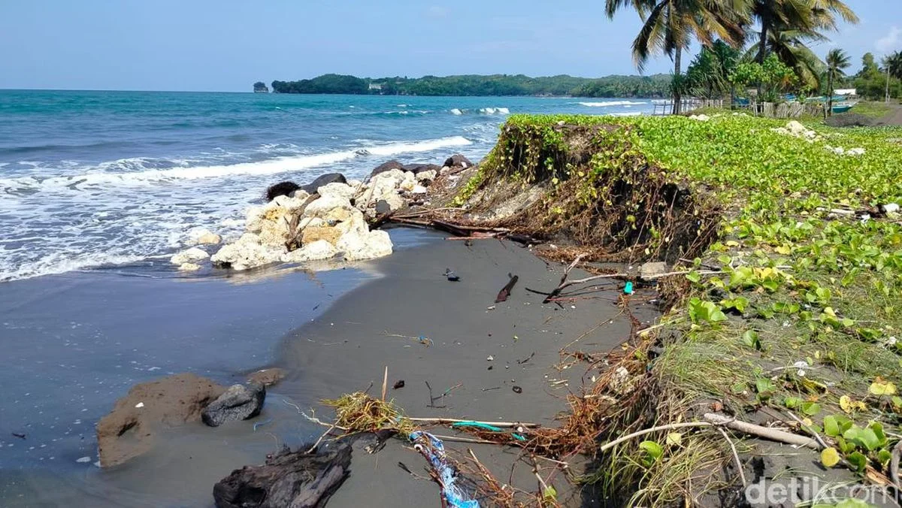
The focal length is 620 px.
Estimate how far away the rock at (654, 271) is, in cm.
680.9
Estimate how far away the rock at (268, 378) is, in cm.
516.4
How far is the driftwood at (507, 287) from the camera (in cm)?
681.6
